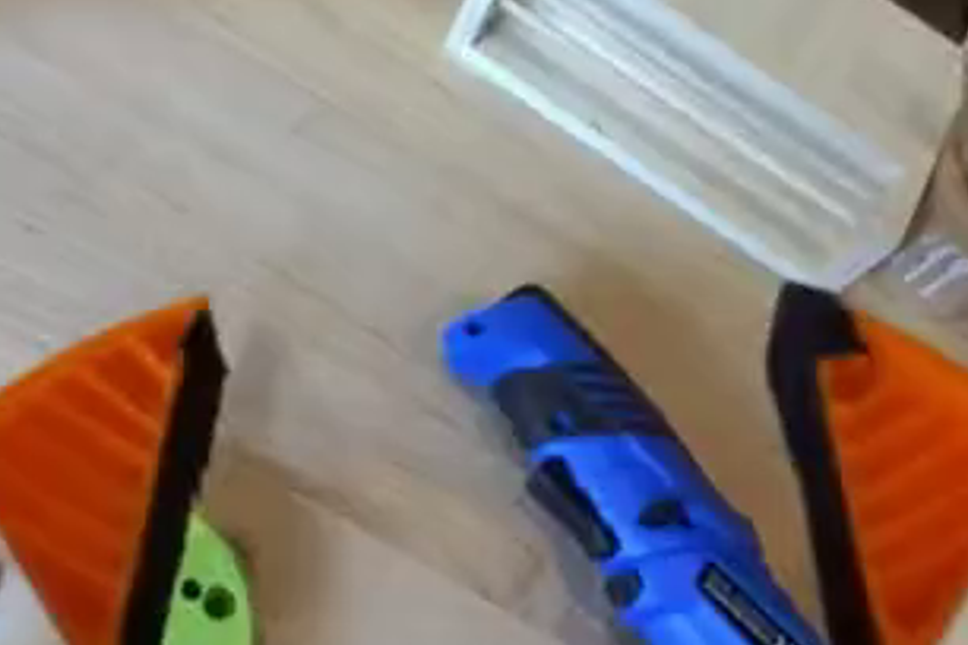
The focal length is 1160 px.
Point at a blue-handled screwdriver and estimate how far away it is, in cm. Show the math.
Pixel: (669, 558)
Edge pixels: (619, 622), (755, 530)
Size in pixels = √((755 − 619)² + (622 − 530)²) = 164 px
True size ≈ 5.1 cm
Depth = focal length × true size / size in pixels = 1160 × 5.1 / 164 = 36.1 cm
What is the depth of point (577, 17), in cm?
44.8
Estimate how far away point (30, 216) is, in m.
0.385
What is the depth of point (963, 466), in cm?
13.8
